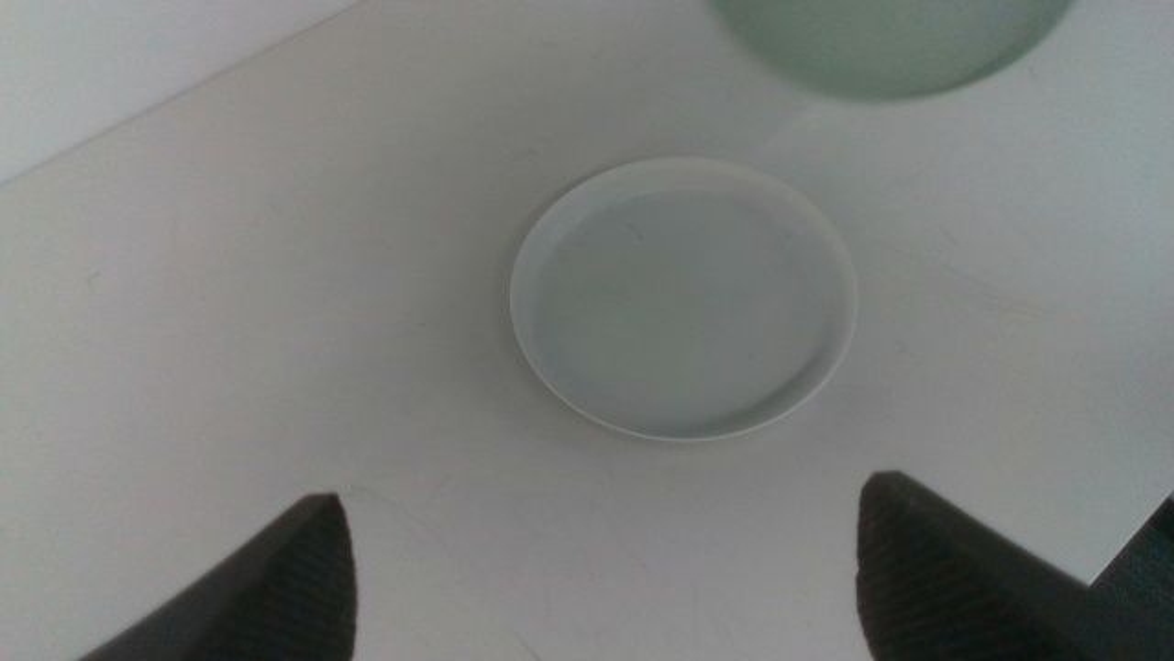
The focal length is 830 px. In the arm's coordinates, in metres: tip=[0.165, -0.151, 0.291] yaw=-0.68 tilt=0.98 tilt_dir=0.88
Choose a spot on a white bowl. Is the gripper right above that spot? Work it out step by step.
White bowl: at (683, 300)
Spot straight below the gripper: below the image
Offset right in the image: about 0.050 m
Offset up in the image: about 0.236 m
Image right, in the arm's axes = (cos(yaw), sin(yaw)) = (cos(-0.68), sin(-0.68)) = (0.778, -0.629)
Image up, in the arm's axes = (-sin(yaw), cos(yaw)) = (0.629, 0.778)
Move = offset right * image right + offset up * image up = 0.050 * (0.778, -0.629) + 0.236 * (0.629, 0.778) = (0.187, 0.152) m
Target = tip + move = (0.165, -0.151) + (0.187, 0.152) = (0.352, 0.001) m
Length of the move = sqrt(0.187^2 + 0.152^2) = 0.241 m
Lined up (within 0.02 m)? 0.241 >= 0.02, so no
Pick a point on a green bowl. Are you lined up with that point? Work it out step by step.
Green bowl: at (881, 44)
Spot straight below the gripper: below the image
Offset right in the image: about 0.135 m
Offset up in the image: about 0.282 m
Image right, in the arm's axes = (cos(yaw), sin(yaw)) = (cos(-0.68), sin(-0.68)) = (0.778, -0.629)
Image up, in the arm's axes = (-sin(yaw), cos(yaw)) = (0.629, 0.778)
Move = offset right * image right + offset up * image up = 0.135 * (0.778, -0.629) + 0.282 * (0.629, 0.778) = (0.282, 0.134) m
Target = tip + move = (0.165, -0.151) + (0.282, 0.134) = (0.447, -0.017) m
Length of the move = sqrt(0.282^2 + 0.134^2) = 0.312 m
Lined up (within 0.02 m)? 0.312 >= 0.02, so no
